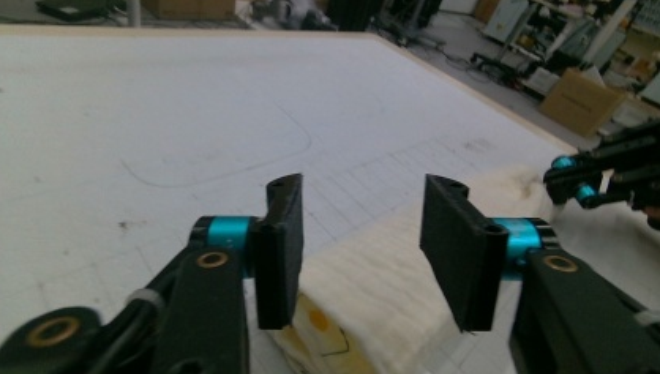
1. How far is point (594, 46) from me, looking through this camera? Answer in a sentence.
The depth of point (594, 46) is 2.956 m.
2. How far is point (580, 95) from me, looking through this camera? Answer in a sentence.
The depth of point (580, 95) is 2.590 m.
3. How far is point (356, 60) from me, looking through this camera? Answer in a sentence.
The depth of point (356, 60) is 0.489 m.
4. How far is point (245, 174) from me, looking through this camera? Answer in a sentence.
The depth of point (245, 174) is 0.239 m.
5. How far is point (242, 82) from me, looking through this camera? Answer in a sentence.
The depth of point (242, 82) is 0.341 m.
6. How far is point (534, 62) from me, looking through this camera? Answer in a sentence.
The depth of point (534, 62) is 3.241 m.
